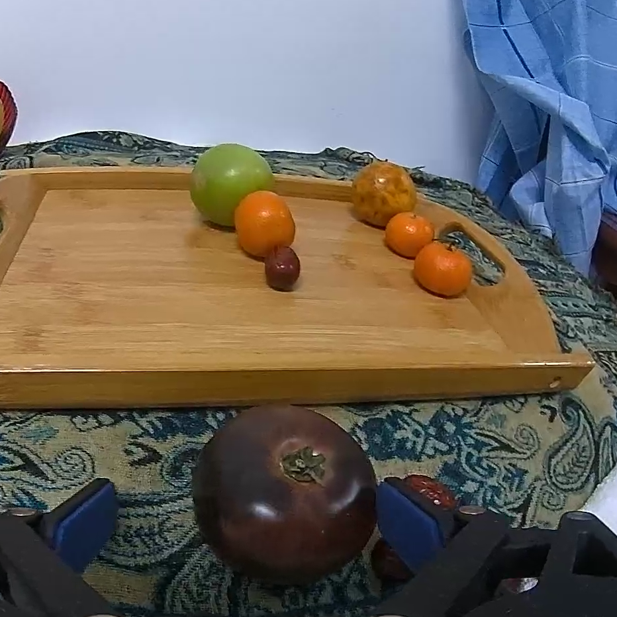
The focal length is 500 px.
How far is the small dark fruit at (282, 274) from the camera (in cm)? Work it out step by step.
Real size: about 2.6 cm
Edges: (282, 247), (282, 290)
Size in the image = 290 - 247 = 43 px
Distance from the camera = focal length * real size / size in the image = 500 * 2.6 / 43 = 30.2 cm
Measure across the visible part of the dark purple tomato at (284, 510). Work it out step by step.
Real size: about 5.5 cm
Edges: (284, 406), (284, 583)
Size in the image = 583 - 406 = 177 px
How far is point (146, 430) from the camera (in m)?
0.21
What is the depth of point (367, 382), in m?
0.22
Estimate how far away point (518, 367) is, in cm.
23.4
